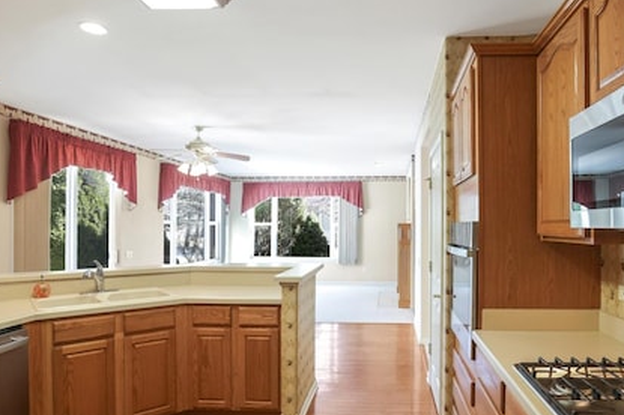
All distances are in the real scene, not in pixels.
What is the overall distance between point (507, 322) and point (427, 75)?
6.97 ft

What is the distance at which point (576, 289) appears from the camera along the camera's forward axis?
74.1 inches

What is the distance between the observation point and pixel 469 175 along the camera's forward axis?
7.14ft

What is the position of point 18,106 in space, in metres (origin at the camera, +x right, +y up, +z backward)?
(-2.78, 0.95, -4.72)

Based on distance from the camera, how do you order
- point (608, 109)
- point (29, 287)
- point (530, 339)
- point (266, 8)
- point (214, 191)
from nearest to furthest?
point (608, 109) → point (530, 339) → point (266, 8) → point (29, 287) → point (214, 191)

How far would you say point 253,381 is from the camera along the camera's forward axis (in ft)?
9.97

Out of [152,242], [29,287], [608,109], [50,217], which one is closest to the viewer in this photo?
[608,109]

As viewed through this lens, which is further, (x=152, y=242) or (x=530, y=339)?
(x=152, y=242)

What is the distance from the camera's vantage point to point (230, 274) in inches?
145

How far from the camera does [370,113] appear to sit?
14.7 ft

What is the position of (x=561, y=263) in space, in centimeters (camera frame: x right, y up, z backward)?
(121, -27, -191)

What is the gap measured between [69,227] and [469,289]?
201 inches

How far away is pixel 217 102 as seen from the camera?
4.33 metres

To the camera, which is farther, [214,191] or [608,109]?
[214,191]

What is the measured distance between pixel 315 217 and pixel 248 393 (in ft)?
22.9

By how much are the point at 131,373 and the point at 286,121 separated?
9.82ft

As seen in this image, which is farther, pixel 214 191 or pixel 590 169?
pixel 214 191

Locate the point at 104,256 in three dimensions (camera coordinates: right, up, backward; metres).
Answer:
(-2.71, -0.69, -6.18)

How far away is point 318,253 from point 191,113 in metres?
5.60

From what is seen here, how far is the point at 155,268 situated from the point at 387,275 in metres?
6.47

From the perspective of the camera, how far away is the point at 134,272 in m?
3.57

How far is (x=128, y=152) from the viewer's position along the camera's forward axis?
6.54 meters

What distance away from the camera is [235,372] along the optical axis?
3.07m
